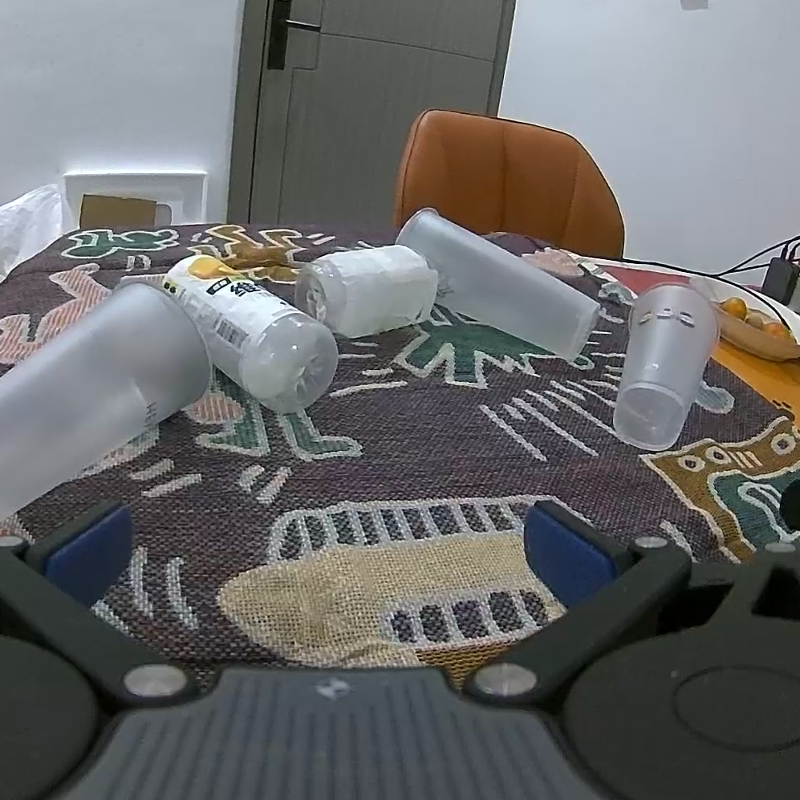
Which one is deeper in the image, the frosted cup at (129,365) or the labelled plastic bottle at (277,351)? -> the labelled plastic bottle
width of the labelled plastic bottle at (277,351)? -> 2.2in
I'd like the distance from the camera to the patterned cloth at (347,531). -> 11.3in
